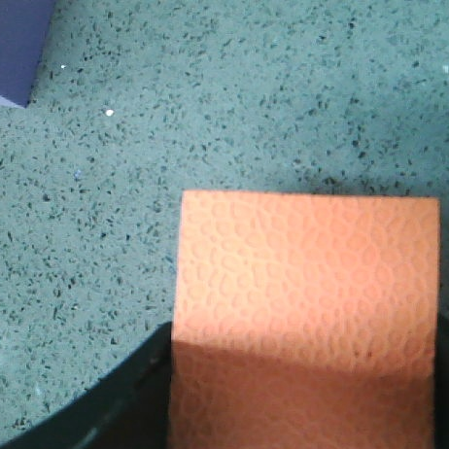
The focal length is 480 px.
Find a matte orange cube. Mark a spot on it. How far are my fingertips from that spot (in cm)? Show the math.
Where the fingertips would meet: pixel (304, 353), depth: about 11.7 cm
Matte orange cube: pixel (307, 300), depth: about 10.7 cm
Forward = object depth - fingertip depth = 10.7 - 11.7 = -1.0 cm
Right of the fingertips: about 0.0 cm
Down from the fingertips: about -1.4 cm
Total distance = sqrt(forward^2 + right^2 + down^2) = sqrt((-1.0)^2 + 0.0^2 + (-1.4)^2) = 1.7 cm
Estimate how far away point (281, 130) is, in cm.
18.1
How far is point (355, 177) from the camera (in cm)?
17.3
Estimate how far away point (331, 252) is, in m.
0.109
